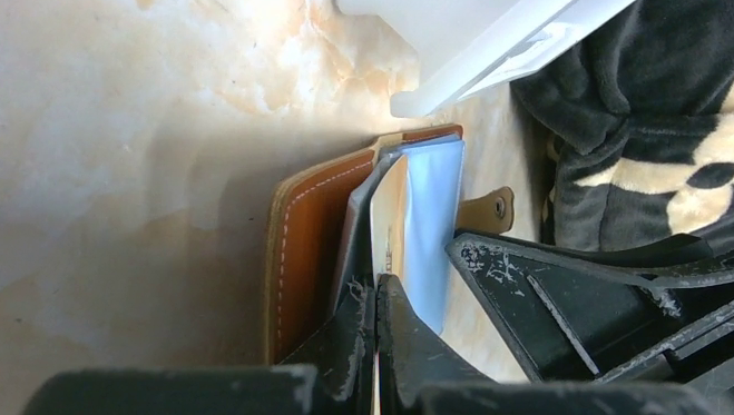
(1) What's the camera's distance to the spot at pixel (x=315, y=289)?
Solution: 12.7 cm
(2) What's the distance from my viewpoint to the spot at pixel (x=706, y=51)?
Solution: 26.6 cm
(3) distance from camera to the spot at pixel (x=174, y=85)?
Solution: 9.6 cm
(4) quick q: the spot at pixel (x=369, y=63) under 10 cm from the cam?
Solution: no
